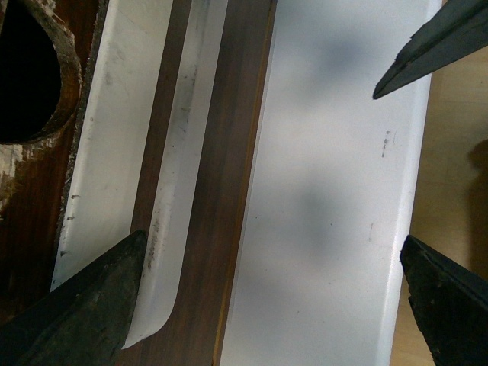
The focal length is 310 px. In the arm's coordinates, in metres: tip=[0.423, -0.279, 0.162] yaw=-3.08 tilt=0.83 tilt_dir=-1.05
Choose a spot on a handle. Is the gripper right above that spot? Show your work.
Handle: pixel (183, 152)
Spot straight below the gripper: (335, 251)
Gap right in the picture ≈ -0.019 m
Gap up in the picture ≈ 0.029 m
Picture right, in the arm's axes = (cos(yaw), sin(yaw)) = (cos(-3.08), sin(-3.08)) = (-0.998, -0.062)
Picture up, in the arm's axes = (-sin(yaw), cos(yaw)) = (0.062, -0.998)
Move = gap right × picture right + gap up × picture up = -0.019 × (-0.998, -0.062) + 0.029 × (0.062, -0.998) = (0.021, -0.028) m
New position = tip + move = (0.423, -0.279) + (0.021, -0.028) = (0.444, -0.307) m
Distance to move = √(0.021² + (-0.028)²) = 0.035 m
Lined up (within 0.02 m)? 0.035 ≥ 0.02, so no
